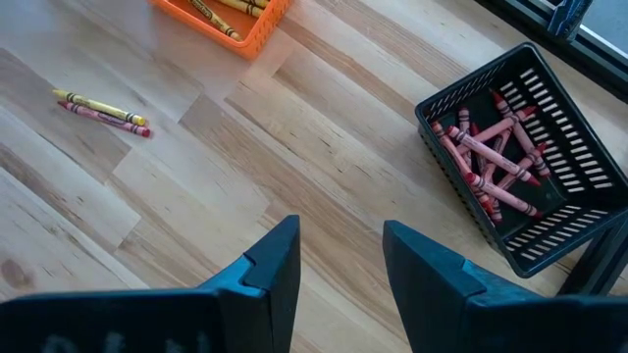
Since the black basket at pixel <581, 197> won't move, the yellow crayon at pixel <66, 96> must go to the right in the image to meet it.
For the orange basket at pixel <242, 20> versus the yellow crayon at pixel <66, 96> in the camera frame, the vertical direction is up.
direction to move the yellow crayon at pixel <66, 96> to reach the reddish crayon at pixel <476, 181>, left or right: right
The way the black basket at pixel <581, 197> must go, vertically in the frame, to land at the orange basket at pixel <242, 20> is up.
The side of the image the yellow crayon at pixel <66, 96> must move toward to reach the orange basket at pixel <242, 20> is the right.
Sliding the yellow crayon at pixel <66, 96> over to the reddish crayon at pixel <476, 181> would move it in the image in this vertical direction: down.
